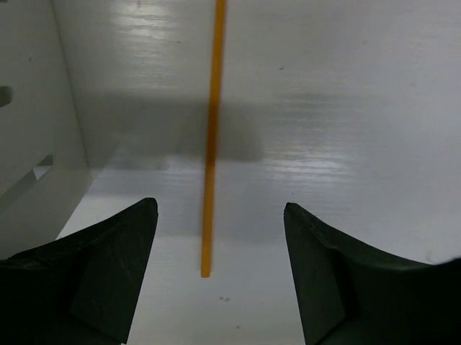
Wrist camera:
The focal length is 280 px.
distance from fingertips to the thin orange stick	9.5 centimetres
